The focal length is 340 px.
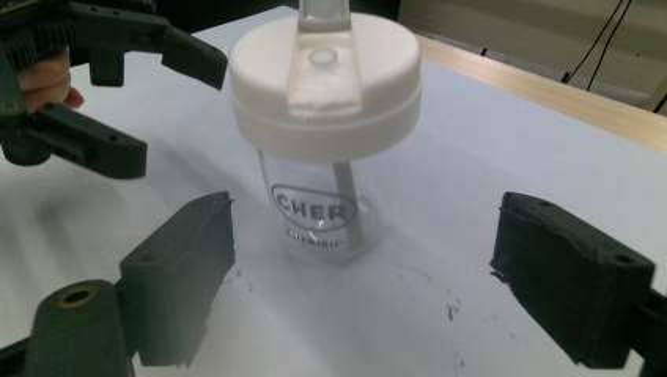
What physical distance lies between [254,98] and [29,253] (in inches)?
7.81

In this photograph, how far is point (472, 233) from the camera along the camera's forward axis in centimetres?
21.0

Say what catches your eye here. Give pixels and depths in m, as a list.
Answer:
- cup [323, 212]: 0.163 m

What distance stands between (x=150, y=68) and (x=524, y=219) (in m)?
0.43

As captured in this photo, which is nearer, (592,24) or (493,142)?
(493,142)

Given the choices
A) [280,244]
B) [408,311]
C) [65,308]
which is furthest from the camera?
[280,244]

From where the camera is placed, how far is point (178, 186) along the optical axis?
0.822ft

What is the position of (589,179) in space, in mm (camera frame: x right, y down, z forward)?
(180, -6, 239)

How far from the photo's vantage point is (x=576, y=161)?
25.2cm

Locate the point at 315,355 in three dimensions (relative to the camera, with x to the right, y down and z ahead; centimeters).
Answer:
(-0.8, 8.0, 16.3)

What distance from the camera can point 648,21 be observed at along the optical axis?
1.01 m

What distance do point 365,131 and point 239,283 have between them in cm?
12.0

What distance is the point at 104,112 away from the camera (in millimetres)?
328

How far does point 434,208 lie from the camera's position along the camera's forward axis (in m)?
0.23

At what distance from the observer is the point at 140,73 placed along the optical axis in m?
0.39

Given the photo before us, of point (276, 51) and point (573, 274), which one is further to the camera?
point (276, 51)

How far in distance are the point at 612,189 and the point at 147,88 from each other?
42.1 centimetres

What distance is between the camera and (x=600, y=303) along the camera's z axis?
66mm
